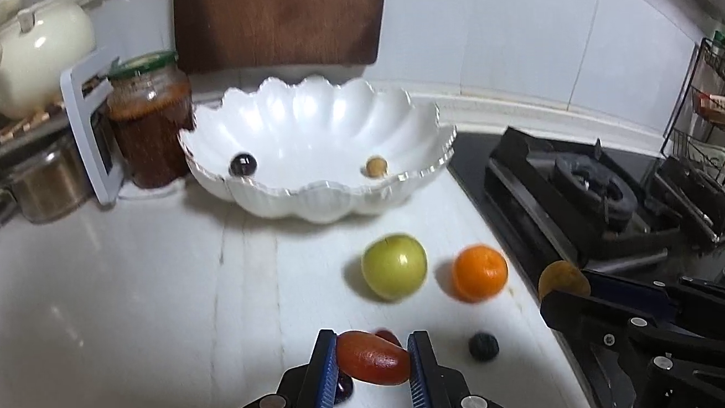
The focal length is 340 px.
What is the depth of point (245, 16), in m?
0.322
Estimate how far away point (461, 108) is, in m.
0.502
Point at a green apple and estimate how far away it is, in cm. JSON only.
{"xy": [393, 267], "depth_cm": 22.9}
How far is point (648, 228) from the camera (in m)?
0.328
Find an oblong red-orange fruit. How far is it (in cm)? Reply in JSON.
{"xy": [372, 359], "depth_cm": 11.1}
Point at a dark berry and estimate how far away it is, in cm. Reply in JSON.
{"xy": [483, 345], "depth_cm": 21.8}
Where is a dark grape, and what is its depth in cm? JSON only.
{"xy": [242, 165], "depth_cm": 32.8}
